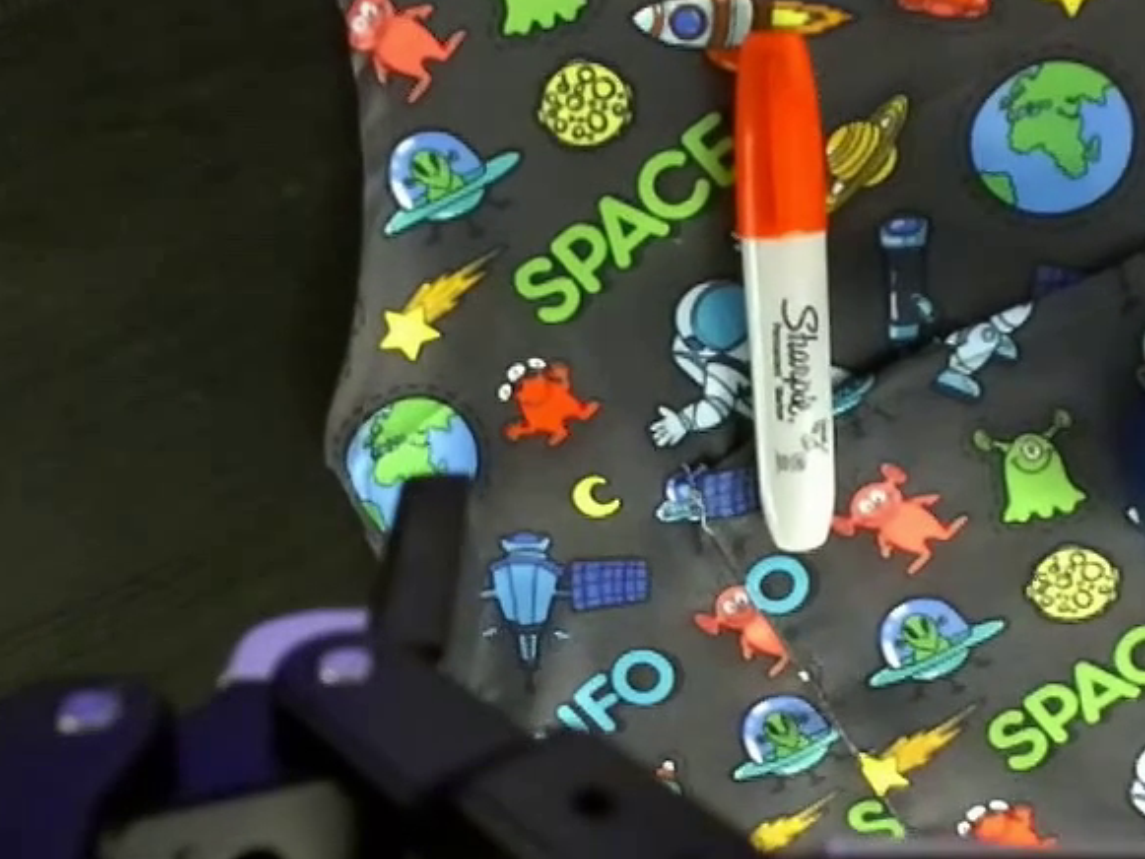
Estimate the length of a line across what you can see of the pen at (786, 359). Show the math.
Actual size ≈ 13.8 cm
Opposite edges: (777, 30), (792, 550)
Size in the image = √((792 - 777)² + (550 - 30)²) = 520 px
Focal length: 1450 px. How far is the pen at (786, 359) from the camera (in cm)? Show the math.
Distance = focal length × actual size / size in the image = 1450 × 13.8 / 520 = 38.5 cm
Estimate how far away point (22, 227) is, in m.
0.40
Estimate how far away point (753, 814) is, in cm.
43.7
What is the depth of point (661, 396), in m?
0.40
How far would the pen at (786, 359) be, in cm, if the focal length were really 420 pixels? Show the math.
Distance = focal length × actual size / size in the image = 420 × 13.8 / 520 = 11.1 cm
